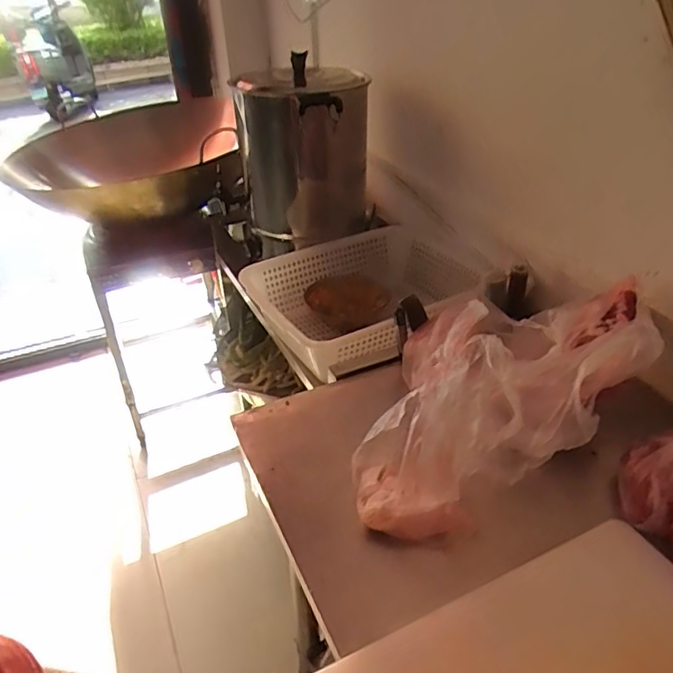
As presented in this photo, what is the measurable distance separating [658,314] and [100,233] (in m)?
1.514

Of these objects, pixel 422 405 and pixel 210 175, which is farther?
pixel 210 175

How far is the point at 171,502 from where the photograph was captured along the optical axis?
1.583 metres

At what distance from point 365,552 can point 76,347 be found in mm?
1873

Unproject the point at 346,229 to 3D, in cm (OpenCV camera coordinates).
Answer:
(2.3, -24.8, 129.7)

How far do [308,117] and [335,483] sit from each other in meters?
0.778

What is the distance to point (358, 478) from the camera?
691 mm

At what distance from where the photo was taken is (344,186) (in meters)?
1.240

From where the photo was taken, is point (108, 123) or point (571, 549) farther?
point (108, 123)

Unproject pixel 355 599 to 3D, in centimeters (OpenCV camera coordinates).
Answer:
(2.2, 29.6, 62.9)

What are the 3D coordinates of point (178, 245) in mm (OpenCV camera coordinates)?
(-474, -275, 1680)

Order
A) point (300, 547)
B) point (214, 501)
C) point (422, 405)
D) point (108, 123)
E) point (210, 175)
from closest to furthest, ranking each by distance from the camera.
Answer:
point (422, 405), point (300, 547), point (210, 175), point (214, 501), point (108, 123)

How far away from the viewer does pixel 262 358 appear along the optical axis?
1276 mm

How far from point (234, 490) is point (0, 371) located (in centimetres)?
116.9

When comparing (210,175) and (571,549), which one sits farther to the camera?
(210,175)

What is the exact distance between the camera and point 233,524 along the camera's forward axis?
1.582 m

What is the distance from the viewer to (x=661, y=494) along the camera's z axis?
625mm

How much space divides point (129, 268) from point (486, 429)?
4.133 feet

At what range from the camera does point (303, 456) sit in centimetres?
72.5

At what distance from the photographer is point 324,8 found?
4.362 feet

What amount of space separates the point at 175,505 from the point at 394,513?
1.135 m

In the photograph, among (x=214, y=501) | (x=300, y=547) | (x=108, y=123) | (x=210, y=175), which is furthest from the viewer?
(x=108, y=123)

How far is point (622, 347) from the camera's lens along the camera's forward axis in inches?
24.71
